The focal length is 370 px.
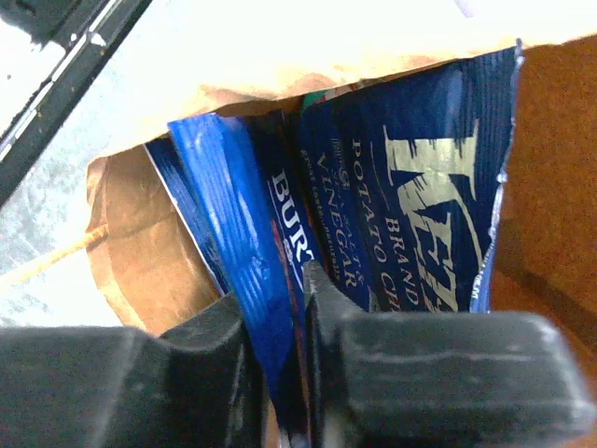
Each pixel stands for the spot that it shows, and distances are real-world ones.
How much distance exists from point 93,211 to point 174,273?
0.191 feet

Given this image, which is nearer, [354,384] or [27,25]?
[354,384]

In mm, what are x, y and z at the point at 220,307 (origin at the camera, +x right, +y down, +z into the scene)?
(-21, 22, 92)

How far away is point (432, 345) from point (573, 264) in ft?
1.08

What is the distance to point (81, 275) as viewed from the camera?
0.25m

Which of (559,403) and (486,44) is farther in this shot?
(486,44)

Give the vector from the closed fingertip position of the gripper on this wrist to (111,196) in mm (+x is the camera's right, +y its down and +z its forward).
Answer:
(-84, -28, 13)

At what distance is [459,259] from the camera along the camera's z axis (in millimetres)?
112

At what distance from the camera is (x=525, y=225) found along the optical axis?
34.3 cm

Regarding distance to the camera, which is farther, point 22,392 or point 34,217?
point 34,217

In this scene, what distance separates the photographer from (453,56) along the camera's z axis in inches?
3.68

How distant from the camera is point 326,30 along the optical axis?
36.3cm

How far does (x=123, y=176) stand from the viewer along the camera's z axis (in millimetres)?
163

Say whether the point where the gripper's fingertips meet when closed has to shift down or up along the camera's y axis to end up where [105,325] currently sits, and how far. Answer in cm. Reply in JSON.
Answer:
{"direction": "down", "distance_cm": 5.6}

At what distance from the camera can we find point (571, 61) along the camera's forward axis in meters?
0.24

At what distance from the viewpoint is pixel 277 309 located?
0.09 metres

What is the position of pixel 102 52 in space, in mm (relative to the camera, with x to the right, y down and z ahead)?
(-146, -121, 260)

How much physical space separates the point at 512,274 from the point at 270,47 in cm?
31.9

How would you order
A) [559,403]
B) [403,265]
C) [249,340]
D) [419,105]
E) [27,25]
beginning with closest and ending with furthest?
1. [559,403]
2. [249,340]
3. [419,105]
4. [403,265]
5. [27,25]

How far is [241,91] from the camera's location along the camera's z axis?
12.2 cm

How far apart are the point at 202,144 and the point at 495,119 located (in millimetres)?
69

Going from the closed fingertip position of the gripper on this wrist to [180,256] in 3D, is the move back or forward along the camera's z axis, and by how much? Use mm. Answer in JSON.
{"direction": "forward", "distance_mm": 58}

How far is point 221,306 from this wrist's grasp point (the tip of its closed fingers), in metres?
0.06

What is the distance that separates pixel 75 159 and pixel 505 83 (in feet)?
0.85

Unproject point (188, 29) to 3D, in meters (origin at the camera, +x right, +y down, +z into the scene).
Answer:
(-0.093, -0.154, 0.291)

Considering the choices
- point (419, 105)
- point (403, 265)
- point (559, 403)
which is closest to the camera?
point (559, 403)

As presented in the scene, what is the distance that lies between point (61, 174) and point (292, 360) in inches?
8.96
